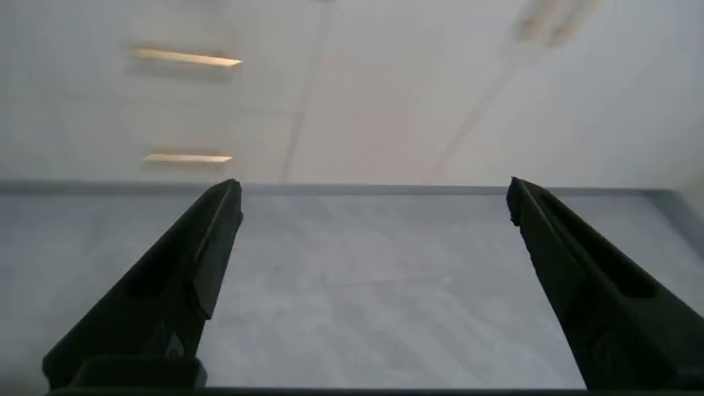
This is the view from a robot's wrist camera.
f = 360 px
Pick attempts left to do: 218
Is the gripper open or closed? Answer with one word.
Open
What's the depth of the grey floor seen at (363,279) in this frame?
89.4 cm
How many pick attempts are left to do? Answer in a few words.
218 pick attempts
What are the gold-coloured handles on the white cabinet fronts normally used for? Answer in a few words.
Pulling them open
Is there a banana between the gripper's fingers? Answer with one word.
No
